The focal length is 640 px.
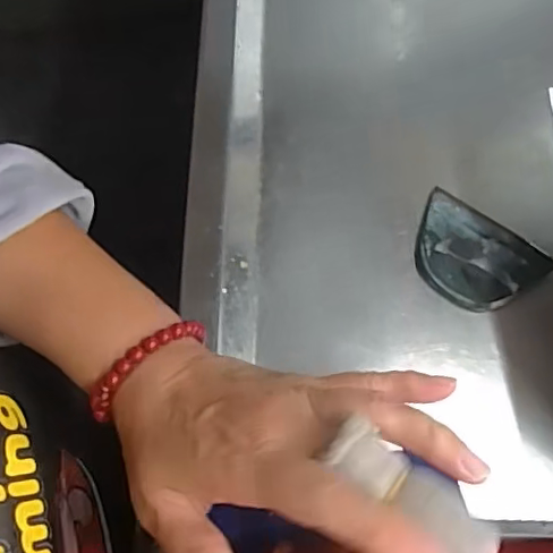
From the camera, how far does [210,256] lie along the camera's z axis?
37.7 cm

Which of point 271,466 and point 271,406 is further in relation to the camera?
point 271,406

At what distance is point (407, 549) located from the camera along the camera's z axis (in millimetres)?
212

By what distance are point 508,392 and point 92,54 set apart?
1.001m

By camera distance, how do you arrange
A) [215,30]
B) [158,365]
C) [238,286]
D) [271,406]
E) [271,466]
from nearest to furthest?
[271,466]
[271,406]
[158,365]
[238,286]
[215,30]

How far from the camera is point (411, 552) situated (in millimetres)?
212

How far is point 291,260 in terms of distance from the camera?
38.9cm

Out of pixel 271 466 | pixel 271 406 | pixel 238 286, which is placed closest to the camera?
pixel 271 466

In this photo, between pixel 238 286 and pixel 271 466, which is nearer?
pixel 271 466

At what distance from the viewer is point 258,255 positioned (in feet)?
1.271

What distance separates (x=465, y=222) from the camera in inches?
15.62

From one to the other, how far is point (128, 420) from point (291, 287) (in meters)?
0.139

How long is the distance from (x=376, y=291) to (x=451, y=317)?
4.6 centimetres

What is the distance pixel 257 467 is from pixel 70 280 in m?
0.142

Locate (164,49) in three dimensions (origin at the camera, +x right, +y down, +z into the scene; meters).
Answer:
(-0.198, -0.404, 1.129)

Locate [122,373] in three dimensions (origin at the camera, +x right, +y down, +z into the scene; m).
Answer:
(-0.069, 0.044, 0.290)

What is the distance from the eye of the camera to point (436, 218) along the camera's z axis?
1.306 ft

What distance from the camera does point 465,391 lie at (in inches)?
14.48

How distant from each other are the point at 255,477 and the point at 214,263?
0.165m

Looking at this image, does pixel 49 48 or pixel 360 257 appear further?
pixel 49 48

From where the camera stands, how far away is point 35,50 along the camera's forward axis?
3.733 ft

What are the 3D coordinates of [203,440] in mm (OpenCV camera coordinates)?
(-29, 64, 254)
